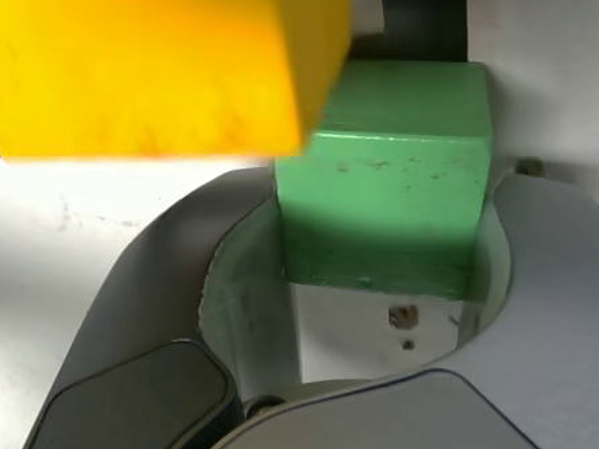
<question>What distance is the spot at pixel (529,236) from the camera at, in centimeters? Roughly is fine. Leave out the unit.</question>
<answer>9</answer>
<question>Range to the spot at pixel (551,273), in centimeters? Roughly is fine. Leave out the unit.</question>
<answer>8</answer>
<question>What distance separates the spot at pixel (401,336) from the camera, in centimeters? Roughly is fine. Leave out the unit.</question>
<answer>19</answer>
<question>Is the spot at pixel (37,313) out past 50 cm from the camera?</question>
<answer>no</answer>
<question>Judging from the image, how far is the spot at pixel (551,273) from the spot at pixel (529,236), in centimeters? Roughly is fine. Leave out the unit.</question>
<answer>1</answer>
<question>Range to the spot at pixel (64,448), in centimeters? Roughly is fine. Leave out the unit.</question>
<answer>6</answer>
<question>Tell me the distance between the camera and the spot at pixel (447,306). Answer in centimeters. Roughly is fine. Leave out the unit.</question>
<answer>17</answer>
